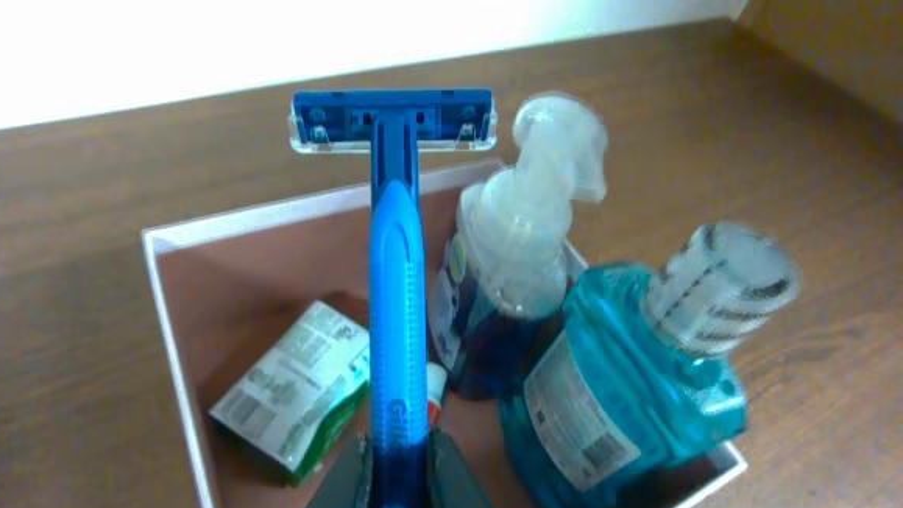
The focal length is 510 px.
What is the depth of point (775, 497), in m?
0.29
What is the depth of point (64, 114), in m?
0.40
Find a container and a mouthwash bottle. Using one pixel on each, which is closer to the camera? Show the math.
Container: pixel (245, 264), depth ≈ 26.4 cm
Mouthwash bottle: pixel (627, 404), depth ≈ 18.9 cm
Comparison: 18.9 < 26.4
Closer: mouthwash bottle
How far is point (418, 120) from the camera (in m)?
0.11
